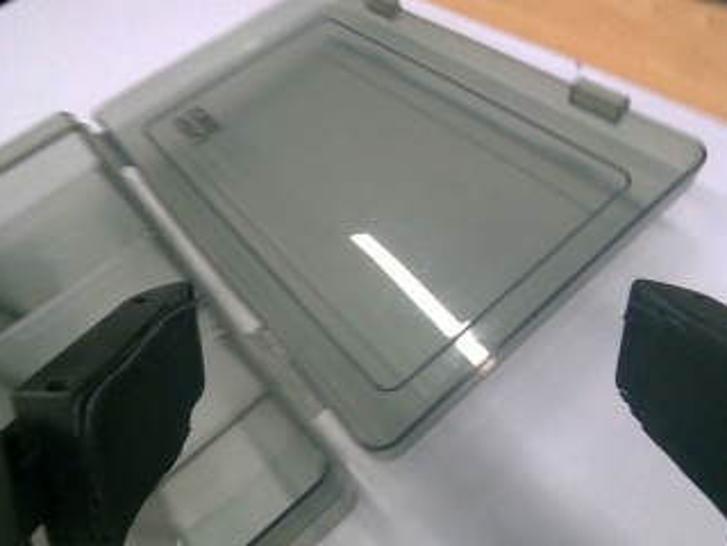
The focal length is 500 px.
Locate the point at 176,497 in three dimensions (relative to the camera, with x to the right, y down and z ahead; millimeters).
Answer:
(-57, 69, 151)

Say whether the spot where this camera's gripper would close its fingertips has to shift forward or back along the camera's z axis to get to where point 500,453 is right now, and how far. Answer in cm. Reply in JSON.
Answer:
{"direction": "forward", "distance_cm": 2.8}

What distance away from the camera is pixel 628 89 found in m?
0.206

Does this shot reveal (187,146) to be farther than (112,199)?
Yes

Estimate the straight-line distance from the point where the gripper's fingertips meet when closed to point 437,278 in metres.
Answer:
0.066

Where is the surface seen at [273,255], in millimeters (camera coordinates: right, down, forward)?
(-35, -7, 196)

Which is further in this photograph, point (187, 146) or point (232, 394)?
point (187, 146)

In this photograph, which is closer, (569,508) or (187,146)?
(569,508)

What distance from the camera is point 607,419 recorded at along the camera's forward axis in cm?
13.9

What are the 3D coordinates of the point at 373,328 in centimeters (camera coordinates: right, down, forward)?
(0.4, 1.9, 17.0)

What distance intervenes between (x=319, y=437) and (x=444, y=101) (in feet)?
0.517

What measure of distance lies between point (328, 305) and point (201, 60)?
0.194 m

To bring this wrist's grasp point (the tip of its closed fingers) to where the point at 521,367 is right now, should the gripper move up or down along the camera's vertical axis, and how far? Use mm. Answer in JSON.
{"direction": "down", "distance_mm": 23}

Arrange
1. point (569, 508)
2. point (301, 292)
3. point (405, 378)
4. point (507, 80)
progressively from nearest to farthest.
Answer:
point (569, 508), point (405, 378), point (301, 292), point (507, 80)

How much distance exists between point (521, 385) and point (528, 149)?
100 mm

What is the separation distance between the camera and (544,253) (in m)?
0.172

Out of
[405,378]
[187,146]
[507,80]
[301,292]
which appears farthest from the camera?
[187,146]

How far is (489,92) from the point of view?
0.730 ft

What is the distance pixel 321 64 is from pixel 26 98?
19.3 centimetres

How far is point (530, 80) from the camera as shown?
8.70 inches

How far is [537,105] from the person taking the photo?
0.694ft

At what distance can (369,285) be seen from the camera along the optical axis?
0.591 feet

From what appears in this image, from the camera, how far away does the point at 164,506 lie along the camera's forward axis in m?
0.151

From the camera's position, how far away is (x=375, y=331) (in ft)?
0.556

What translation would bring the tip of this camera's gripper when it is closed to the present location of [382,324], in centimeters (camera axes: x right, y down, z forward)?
(-0.3, 1.1, 5.8)

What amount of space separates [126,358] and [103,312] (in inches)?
4.21
